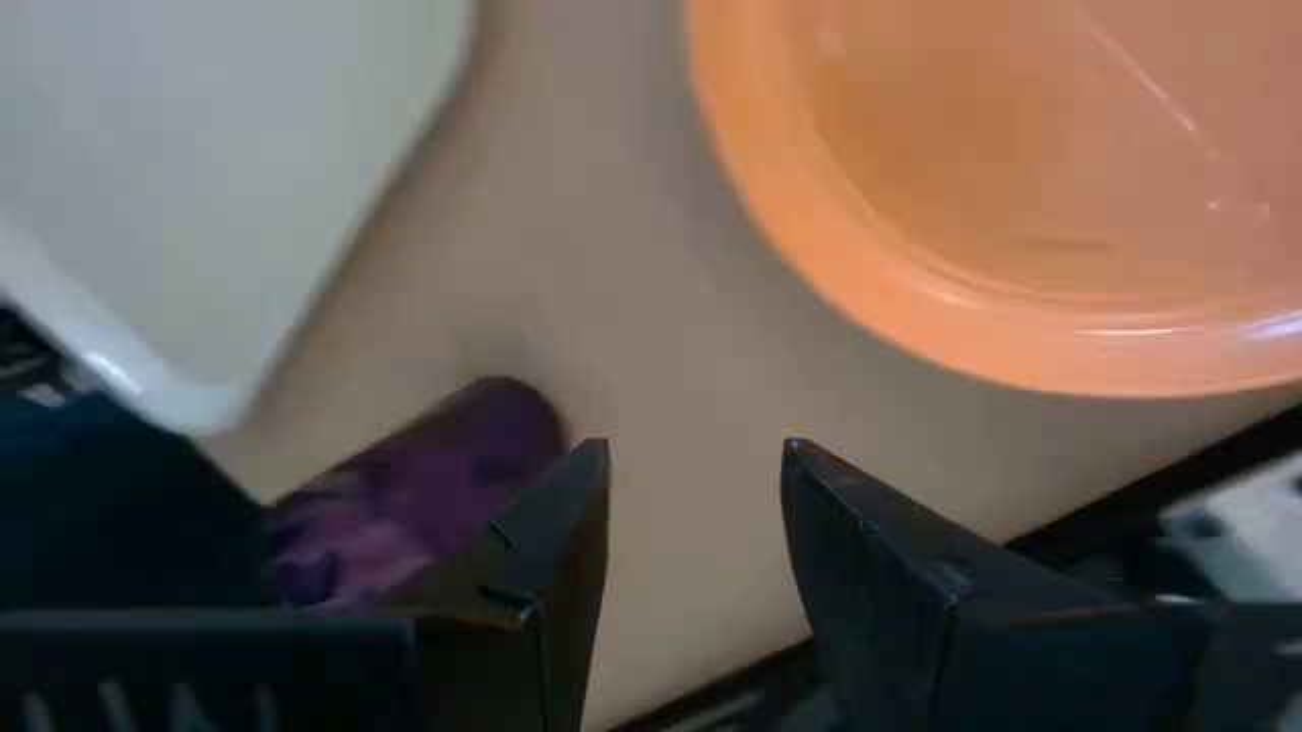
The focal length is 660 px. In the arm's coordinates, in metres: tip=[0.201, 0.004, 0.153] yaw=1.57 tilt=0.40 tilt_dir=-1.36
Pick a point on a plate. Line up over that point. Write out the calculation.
Plate: pixel (1018, 184)
Where the gripper would land: (842, 247)
Error right in the image ≈ 0.055 m
Error up in the image ≈ 0.023 m
Image right, in the arm's axes = (cos(yaw), sin(yaw)) = (cos(1.57), sin(1.57)) = (0.001, 1.000)
Image up, in the arm's axes = (-sin(yaw), cos(yaw)) = (-1.000, 0.001)
Move = error right × image right + error up × image up = 0.055 × (0.001, 1.000) + 0.023 × (-1.000, 0.001) = (-0.023, 0.055) m
Target = tip + move = (0.201, 0.004) + (-0.023, 0.055) = (0.178, 0.059) m
Length of the move = √((-0.023)² + 0.055²) = 0.060 m
Already lined up (within 0.02 m)? 0.060 ≥ 0.02, so no
